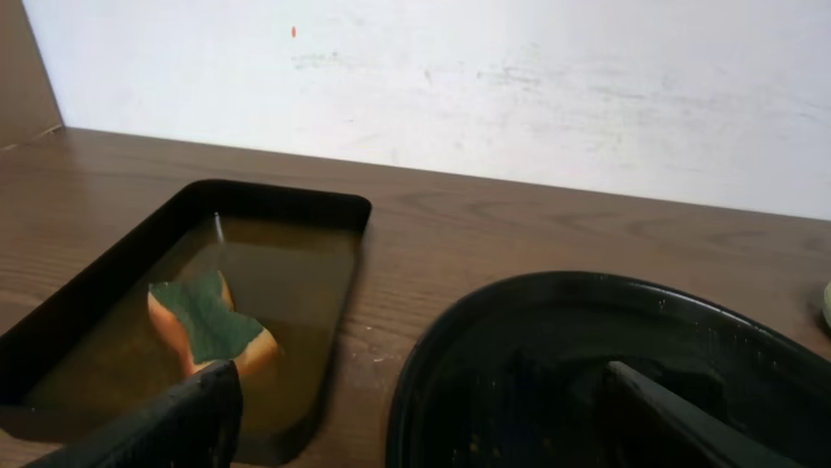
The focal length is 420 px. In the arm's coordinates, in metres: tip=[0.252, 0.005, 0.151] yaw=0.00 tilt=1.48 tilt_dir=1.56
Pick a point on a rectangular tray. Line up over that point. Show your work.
Rectangular tray: at (87, 363)
Where the gripper would land: below the picture
Offset right in the picture ≈ -0.201 m
Offset up in the picture ≈ 0.126 m
Picture right, in the arm's axes = (cos(yaw), sin(yaw)) = (cos(0.00), sin(0.00)) = (1.000, 0.000)
Picture up, in the arm's axes = (-sin(yaw), cos(yaw)) = (0.000, 1.000)
Move = offset right · picture right + offset up · picture up = -0.201 · (1.000, 0.000) + 0.126 · (0.000, 1.000) = (-0.201, 0.126) m
Goal = tip + move = (0.252, 0.005) + (-0.201, 0.126) = (0.051, 0.131) m
Distance to move = √((-0.201)² + 0.126²) = 0.237 m
Lined up already (within 0.02 m)? 0.237 ≥ 0.02, so no
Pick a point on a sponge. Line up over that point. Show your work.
Sponge: at (209, 333)
Where the gripper would land: below the picture
Offset right in the picture ≈ -0.121 m
Offset up in the picture ≈ 0.134 m
Picture right, in the arm's axes = (cos(yaw), sin(yaw)) = (cos(0.00), sin(0.00)) = (1.000, 0.000)
Picture up, in the arm's axes = (-sin(yaw), cos(yaw)) = (0.000, 1.000)
Move = offset right · picture right + offset up · picture up = -0.121 · (1.000, 0.000) + 0.134 · (0.000, 1.000) = (-0.121, 0.134) m
Goal = tip + move = (0.252, 0.005) + (-0.121, 0.134) = (0.131, 0.139) m
Distance to move = √((-0.121)² + 0.134²) = 0.181 m
Lined up already (within 0.02 m)? 0.181 ≥ 0.02, so no
